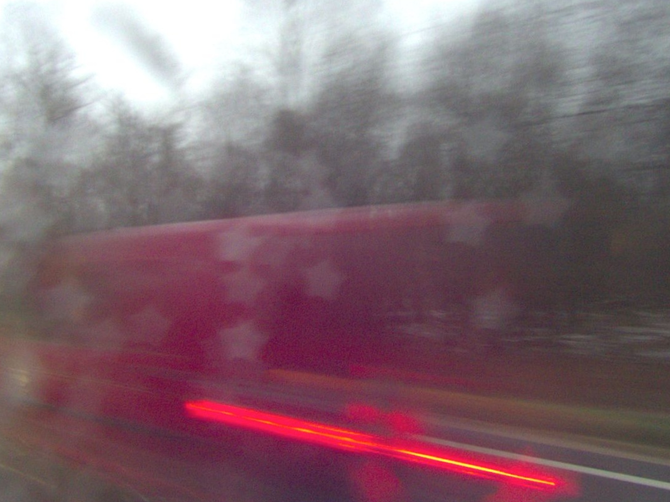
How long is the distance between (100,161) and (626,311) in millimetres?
31257

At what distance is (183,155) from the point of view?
30232 mm

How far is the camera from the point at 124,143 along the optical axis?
113 feet

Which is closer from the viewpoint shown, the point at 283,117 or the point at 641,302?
the point at 641,302

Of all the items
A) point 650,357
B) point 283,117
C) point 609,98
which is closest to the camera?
point 650,357

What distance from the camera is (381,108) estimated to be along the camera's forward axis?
2.39 m

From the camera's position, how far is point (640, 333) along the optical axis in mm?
2012

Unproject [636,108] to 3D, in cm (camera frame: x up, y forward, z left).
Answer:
(250, 1184, -537)

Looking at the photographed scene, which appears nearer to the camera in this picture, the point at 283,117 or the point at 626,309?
the point at 626,309

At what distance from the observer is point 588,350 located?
2084mm

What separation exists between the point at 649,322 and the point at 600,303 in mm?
147

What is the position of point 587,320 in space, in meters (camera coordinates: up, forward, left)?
(-0.22, 2.09, -0.80)

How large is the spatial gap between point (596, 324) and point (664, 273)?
242 millimetres

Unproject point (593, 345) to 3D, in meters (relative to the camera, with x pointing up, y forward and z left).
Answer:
(-0.29, 2.07, -0.82)

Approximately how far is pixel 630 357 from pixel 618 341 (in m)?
0.06

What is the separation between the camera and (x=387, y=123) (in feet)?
7.84

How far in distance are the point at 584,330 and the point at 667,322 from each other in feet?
0.75

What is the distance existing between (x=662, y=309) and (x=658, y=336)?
0.08 metres

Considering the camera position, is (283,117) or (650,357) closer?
(650,357)

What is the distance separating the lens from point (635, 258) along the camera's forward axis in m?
2.07

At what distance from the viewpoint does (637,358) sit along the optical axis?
2.00 meters

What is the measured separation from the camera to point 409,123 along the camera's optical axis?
2420 mm

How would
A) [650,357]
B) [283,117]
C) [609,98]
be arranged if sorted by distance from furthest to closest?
[283,117]
[609,98]
[650,357]
